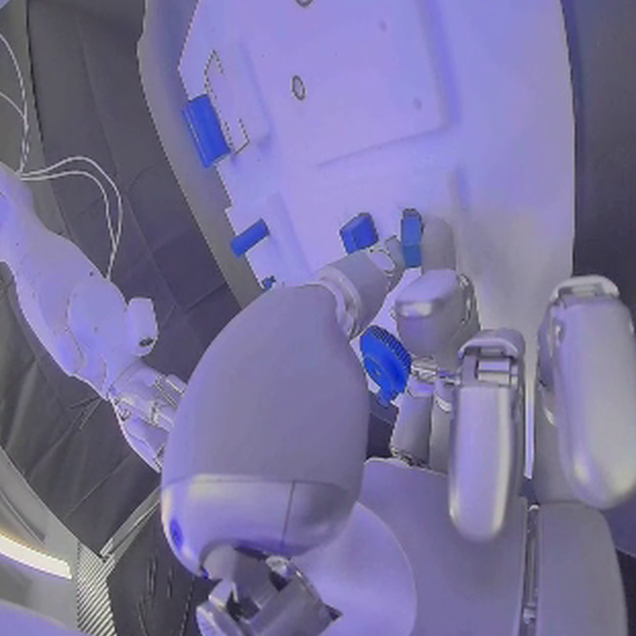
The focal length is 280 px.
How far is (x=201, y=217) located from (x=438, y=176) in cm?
62.1

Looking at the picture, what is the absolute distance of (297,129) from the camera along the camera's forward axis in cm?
16.9

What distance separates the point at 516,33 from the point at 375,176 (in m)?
0.092

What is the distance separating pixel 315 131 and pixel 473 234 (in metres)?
0.105

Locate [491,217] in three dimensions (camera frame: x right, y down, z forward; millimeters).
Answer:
(76, -36, 102)

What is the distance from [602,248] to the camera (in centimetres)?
7.0

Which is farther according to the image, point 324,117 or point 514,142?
point 324,117

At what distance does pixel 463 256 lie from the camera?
0.123 m

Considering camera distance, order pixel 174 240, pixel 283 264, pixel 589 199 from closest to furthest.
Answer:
pixel 589 199 → pixel 283 264 → pixel 174 240

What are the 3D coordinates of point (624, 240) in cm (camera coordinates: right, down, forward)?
(11.7, -2.4, 6.1)

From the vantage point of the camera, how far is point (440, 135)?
0.101 meters

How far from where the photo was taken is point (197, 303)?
1.197 meters

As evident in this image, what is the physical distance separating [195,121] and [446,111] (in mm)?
261

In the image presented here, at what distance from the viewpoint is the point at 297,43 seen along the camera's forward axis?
130mm

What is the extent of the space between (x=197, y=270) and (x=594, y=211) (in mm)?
1272

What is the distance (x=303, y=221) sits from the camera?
0.234 meters

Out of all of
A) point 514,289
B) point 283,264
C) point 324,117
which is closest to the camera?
point 514,289

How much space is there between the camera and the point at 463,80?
0.265ft

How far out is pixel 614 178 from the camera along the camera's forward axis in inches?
2.19

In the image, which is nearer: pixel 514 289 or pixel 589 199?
pixel 589 199

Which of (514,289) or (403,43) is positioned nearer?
(403,43)

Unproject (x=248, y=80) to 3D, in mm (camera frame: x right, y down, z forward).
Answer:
(-60, -143, 183)

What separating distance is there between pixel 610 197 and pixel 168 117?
63.6 centimetres
